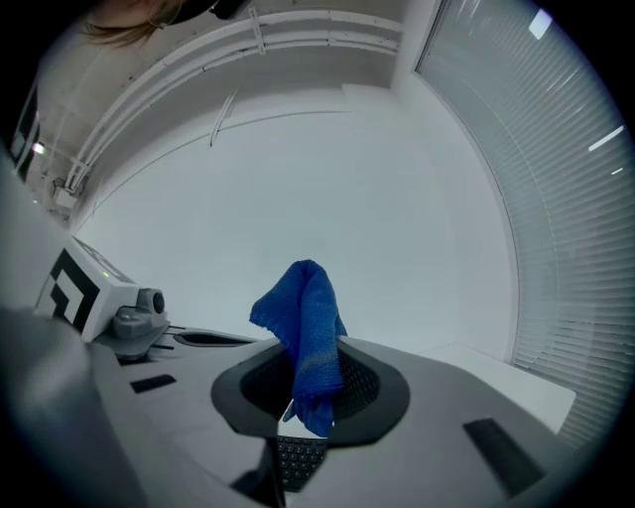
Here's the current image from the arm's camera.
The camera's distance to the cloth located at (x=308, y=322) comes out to 9.4 cm.
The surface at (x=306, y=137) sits 68.6 cm from the camera.
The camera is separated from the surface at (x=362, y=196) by 63.2 cm.
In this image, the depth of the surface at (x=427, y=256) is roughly 58.6 cm.
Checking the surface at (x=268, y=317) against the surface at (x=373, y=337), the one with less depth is the surface at (x=268, y=317).
